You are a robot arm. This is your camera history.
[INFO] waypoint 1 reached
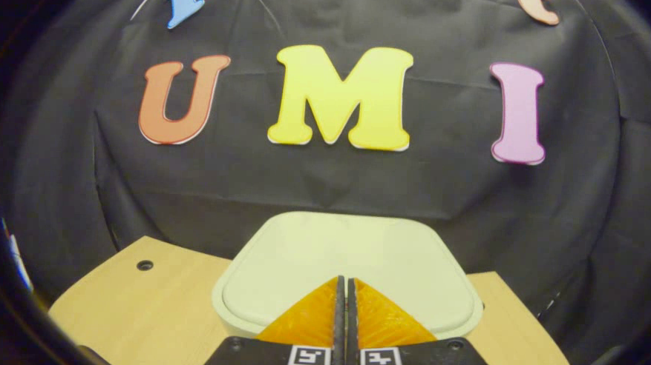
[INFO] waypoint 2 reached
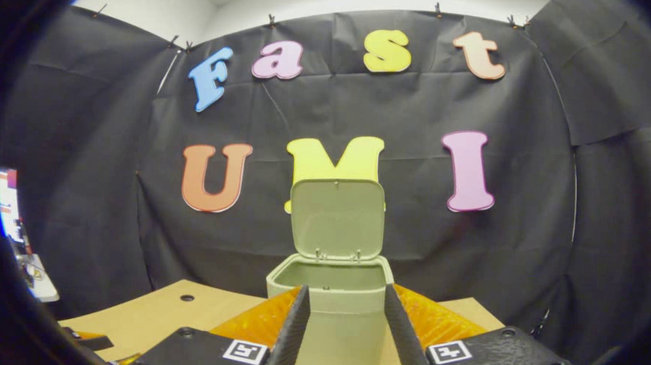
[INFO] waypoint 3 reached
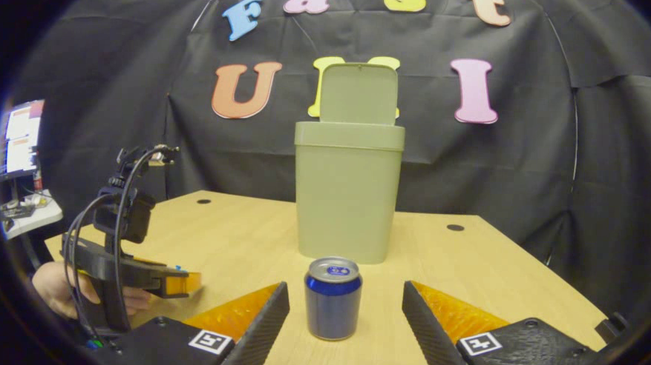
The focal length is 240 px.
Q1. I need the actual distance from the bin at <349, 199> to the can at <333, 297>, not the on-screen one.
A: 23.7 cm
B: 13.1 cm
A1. A

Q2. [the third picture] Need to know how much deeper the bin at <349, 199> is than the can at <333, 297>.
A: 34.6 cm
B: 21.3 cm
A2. B

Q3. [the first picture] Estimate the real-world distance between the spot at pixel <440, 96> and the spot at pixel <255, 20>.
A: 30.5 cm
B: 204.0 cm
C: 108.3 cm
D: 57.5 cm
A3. D

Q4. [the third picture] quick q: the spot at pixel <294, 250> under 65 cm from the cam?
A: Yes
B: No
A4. A

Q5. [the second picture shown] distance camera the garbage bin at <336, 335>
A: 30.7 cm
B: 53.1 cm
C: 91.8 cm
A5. A

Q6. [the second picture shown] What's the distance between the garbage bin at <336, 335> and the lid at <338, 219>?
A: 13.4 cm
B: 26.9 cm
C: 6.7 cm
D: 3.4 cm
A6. B

